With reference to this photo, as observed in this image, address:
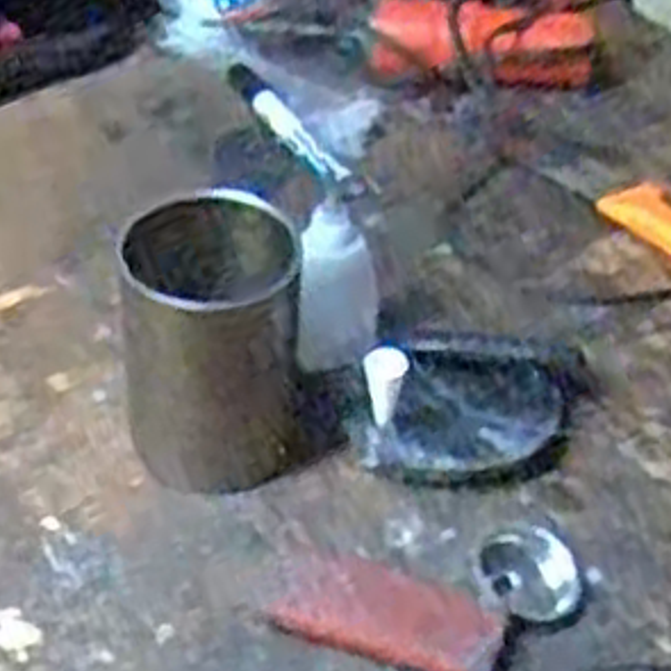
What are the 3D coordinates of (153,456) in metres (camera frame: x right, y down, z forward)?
(-0.081, 0.054, 0.664)

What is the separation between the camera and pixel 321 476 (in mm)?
685

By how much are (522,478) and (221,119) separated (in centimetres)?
32.0

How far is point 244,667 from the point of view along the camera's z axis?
0.595 metres

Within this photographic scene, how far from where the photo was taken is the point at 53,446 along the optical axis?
0.686 m

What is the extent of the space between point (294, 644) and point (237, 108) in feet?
1.291

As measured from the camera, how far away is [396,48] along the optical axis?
2.958ft

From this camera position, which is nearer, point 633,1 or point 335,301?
point 335,301

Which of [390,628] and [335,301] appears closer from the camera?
[390,628]

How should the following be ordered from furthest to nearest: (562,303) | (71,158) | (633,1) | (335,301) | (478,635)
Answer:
1. (633,1)
2. (71,158)
3. (562,303)
4. (335,301)
5. (478,635)

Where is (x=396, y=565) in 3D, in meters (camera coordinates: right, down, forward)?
(0.026, 0.099, 0.648)

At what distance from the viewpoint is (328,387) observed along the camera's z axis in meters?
0.703

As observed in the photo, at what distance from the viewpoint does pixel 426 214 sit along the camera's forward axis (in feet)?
2.739

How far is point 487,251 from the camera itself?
0.819 metres

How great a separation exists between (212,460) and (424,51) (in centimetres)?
33.7

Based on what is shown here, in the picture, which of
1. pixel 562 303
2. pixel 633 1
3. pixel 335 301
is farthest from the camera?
pixel 633 1

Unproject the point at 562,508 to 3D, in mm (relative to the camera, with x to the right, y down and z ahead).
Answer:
(100, 77, 674)

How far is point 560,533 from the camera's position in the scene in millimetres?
656

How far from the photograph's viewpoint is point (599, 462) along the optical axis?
692mm

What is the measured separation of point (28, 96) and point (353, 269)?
0.299m

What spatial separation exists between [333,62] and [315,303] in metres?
0.274

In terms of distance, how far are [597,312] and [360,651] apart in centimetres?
25.7

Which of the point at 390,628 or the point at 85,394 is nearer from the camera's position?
the point at 390,628
